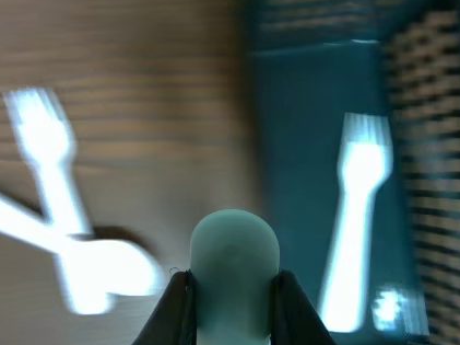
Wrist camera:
How wide does the hand have to open to take the long white handle at (342, 302)?

approximately 3.1 cm

How far is the white fork at (364, 171) away from the long white handle at (342, 302)?

approximately 9.9 cm

